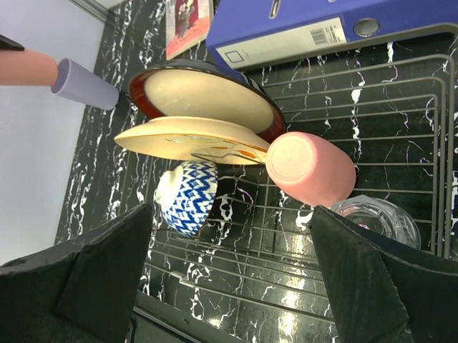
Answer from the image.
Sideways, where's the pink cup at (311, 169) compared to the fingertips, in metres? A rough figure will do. right: 0.07
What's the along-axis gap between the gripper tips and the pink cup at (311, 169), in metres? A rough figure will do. 0.08
